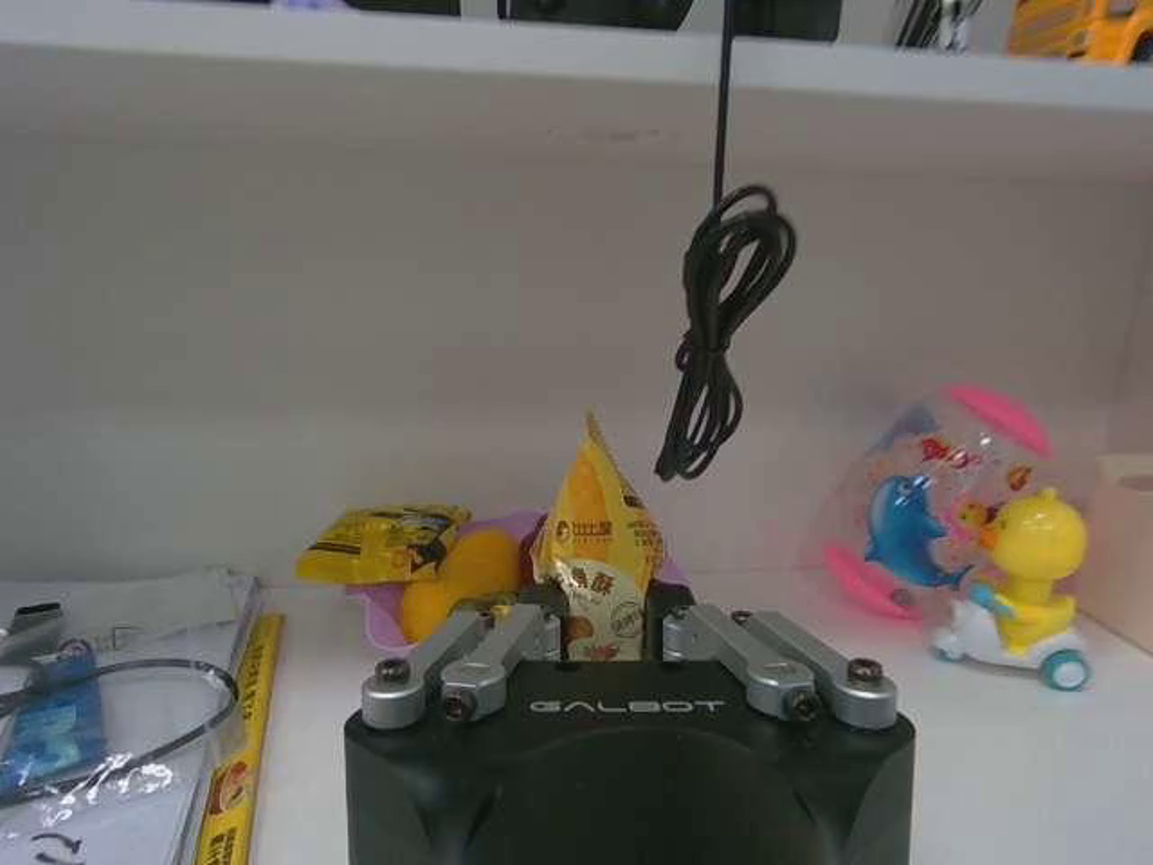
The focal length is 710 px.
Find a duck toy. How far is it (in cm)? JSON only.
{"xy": [1015, 622], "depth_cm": 44.4}
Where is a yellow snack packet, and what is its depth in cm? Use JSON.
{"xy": [382, 545], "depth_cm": 46.2}
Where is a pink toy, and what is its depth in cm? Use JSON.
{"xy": [914, 503], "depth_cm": 48.3}
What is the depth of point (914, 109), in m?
0.31
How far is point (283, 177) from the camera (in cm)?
48.4
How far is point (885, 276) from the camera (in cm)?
55.7
